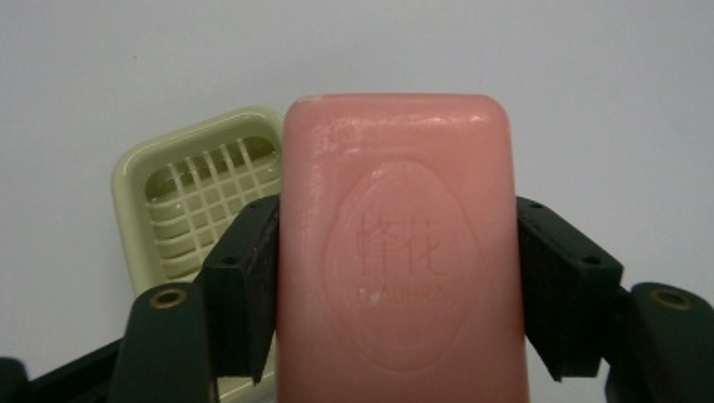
Q: Estimate the true distance between the point at (574,137) and the pale green soap dish located at (201,201).
A: 20.7cm
Q: distance from camera to the pink soap located at (397,256)?
A: 7.9cm
Q: What is the depth value of the pale green soap dish located at (201,201)?
A: 19.1cm
Q: Tell which is farther away: the point at (94,345) or the point at (574,137).
A: The point at (574,137)
Q: Report the depth value at the point at (152,123).
A: 22.6cm
